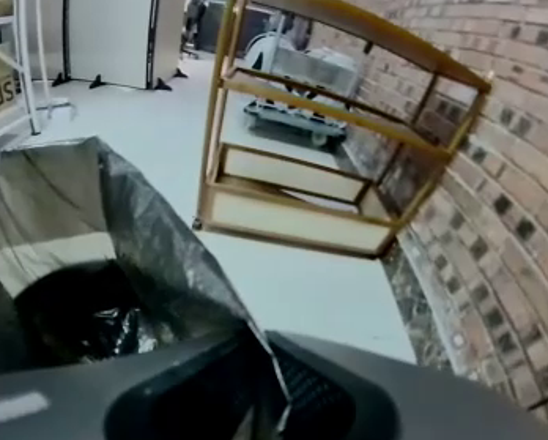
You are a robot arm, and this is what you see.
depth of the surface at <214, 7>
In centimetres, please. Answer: 329
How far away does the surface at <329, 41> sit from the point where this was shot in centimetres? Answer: 199
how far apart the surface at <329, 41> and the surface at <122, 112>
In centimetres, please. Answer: 199
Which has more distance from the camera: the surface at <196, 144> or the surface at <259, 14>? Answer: surface at <259, 14>
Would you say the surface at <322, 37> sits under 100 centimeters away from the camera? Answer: no
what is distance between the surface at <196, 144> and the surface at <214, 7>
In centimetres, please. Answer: 405
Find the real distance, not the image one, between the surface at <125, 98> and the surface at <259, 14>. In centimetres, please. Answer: 349
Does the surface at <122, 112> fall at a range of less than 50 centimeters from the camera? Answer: no
